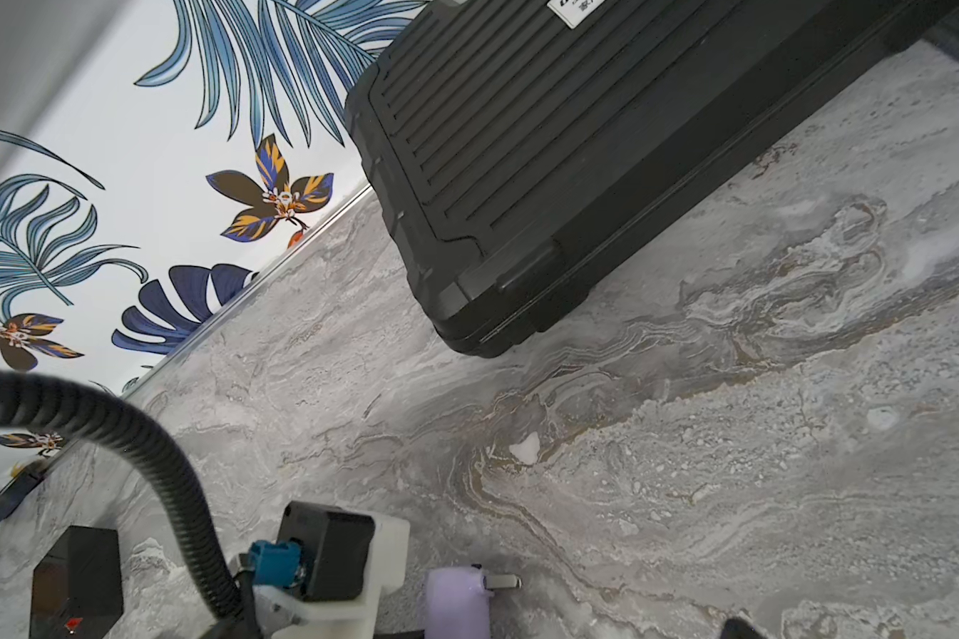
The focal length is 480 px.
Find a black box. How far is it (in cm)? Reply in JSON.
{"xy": [79, 592], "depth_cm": 46.0}
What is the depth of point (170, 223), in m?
0.512
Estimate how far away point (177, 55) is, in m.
0.403
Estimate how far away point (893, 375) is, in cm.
22.0
